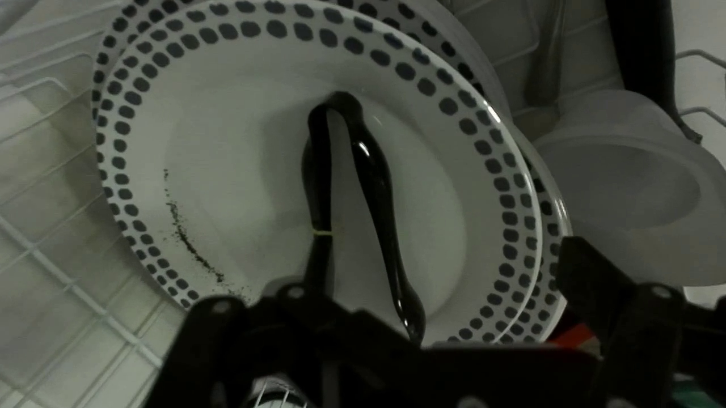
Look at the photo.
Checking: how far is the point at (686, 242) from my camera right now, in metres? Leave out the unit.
0.237
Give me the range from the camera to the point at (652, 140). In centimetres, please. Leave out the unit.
18.5
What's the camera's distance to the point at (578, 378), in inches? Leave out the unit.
3.4
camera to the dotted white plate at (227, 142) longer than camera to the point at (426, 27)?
Yes.
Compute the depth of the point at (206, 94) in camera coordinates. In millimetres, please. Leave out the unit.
213
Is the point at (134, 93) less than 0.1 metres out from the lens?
No.
